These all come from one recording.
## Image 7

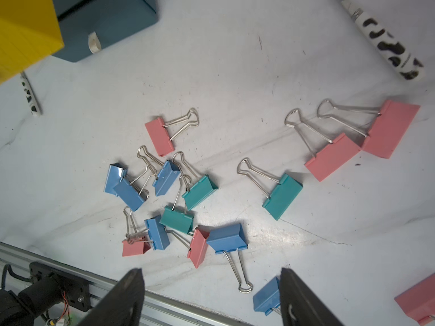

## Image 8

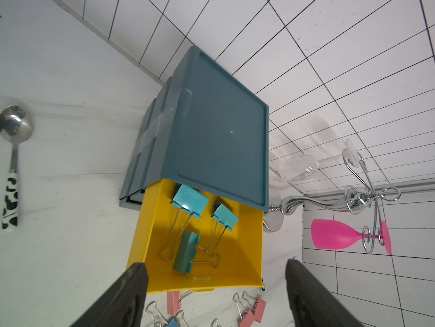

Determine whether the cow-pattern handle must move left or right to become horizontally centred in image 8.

right

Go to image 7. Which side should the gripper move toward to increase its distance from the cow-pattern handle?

left

